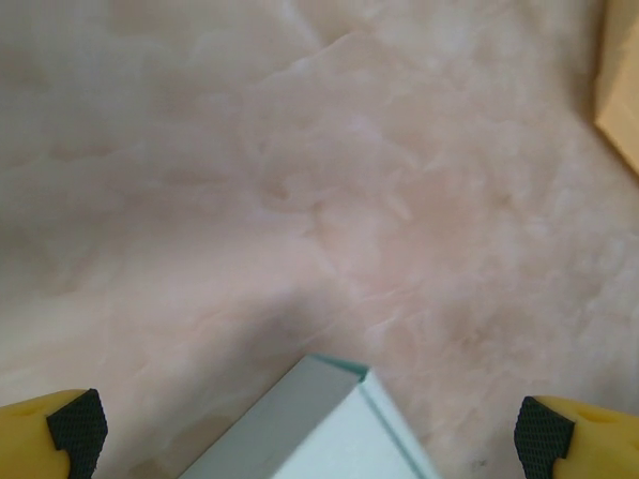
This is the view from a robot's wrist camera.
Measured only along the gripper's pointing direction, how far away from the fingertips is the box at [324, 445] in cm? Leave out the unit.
2.6
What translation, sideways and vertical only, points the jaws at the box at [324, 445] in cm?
right 0.5; down 4.1
